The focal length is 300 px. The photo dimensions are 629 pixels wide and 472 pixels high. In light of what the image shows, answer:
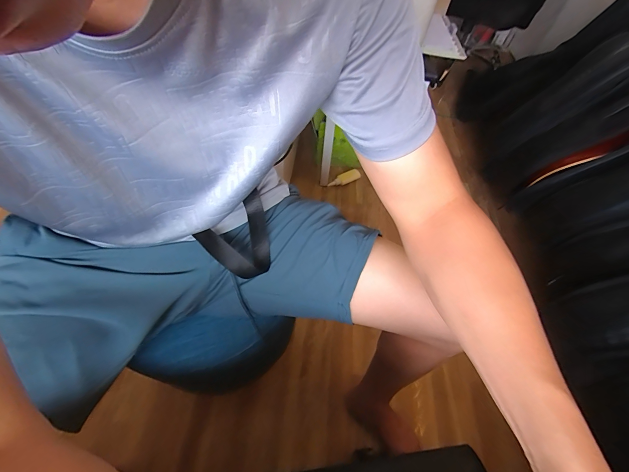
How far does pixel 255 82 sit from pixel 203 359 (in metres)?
0.41

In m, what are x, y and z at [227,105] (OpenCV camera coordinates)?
(-0.074, -0.110, 0.254)

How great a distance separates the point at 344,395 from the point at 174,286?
0.61m

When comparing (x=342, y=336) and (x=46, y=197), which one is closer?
(x=46, y=197)

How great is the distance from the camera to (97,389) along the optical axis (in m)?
0.39

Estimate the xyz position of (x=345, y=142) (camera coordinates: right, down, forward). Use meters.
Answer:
(0.132, -0.398, 1.281)

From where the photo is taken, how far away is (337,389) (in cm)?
81.9

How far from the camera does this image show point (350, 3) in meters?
0.20

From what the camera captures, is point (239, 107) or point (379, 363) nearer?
point (239, 107)

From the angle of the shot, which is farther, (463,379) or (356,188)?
(356,188)

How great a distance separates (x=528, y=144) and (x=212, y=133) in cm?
134.0

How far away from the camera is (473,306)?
10.24 inches

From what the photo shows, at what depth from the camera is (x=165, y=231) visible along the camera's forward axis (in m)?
0.33

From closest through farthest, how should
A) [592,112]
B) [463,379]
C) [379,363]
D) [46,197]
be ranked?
[46,197] < [379,363] < [463,379] < [592,112]

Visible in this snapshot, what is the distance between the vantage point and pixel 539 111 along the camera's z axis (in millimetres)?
1131

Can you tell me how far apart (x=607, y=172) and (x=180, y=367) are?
45.21 inches

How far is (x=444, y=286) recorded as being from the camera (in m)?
0.28

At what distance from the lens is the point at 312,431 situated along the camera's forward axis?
0.77 meters

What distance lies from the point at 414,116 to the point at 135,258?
359 mm

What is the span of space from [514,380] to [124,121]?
346 millimetres

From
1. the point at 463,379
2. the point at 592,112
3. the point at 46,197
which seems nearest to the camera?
the point at 46,197

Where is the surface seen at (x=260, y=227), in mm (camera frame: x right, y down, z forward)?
(-75, -12, 417)

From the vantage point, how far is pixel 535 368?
21.7cm
